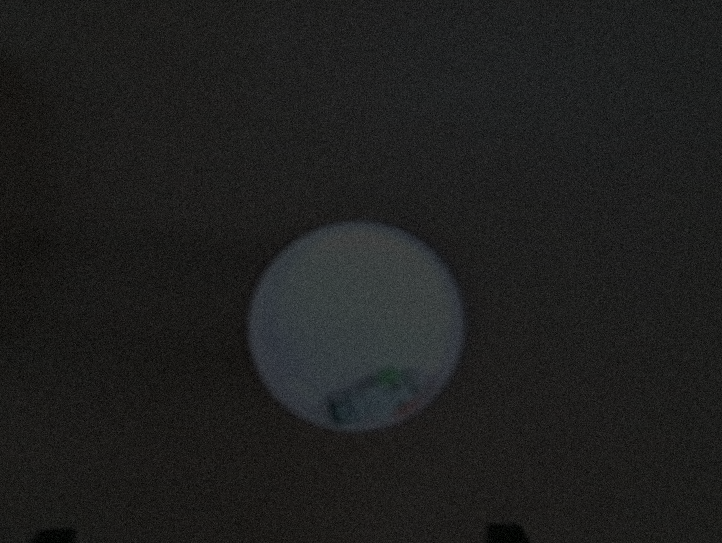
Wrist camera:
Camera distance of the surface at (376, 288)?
It's 607 millimetres away.

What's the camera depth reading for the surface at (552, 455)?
Approximately 643 millimetres.

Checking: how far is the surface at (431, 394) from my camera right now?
614 millimetres.

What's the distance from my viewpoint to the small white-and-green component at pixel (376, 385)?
I'd estimate 602 millimetres.

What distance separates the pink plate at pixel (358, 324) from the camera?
About 612 millimetres from the camera.

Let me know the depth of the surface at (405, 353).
I'd say 616 millimetres.

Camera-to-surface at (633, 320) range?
Maybe 624 millimetres.

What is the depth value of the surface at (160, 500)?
Estimated at 640 millimetres.

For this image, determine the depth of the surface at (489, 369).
I'd estimate 628 millimetres.

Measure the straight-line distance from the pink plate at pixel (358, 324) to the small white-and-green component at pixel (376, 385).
They're about 55 millimetres apart.

